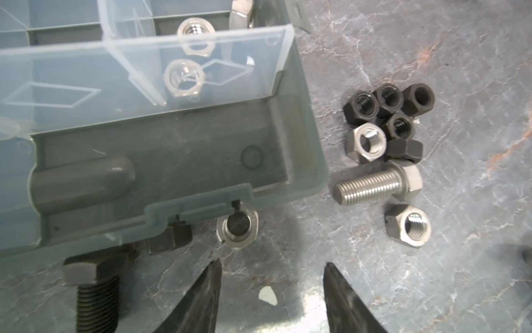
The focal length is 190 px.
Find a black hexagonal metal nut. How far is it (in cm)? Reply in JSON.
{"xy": [401, 148], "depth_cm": 12.2}
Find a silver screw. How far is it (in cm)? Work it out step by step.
Location: (398, 182)
Edges: (334, 185), (420, 178)
Span in pixels = √((420 - 334)² + (185 - 178)²) = 86 px
Physical span ≈ 5.2 cm
Distance = focal length · physical span / span in pixels = 190 · 5.2 / 86 = 11.5 cm
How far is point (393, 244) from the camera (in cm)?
13.0
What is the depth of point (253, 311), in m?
0.111
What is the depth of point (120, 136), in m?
0.115
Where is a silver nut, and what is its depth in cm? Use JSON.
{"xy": [409, 228], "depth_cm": 13.1}
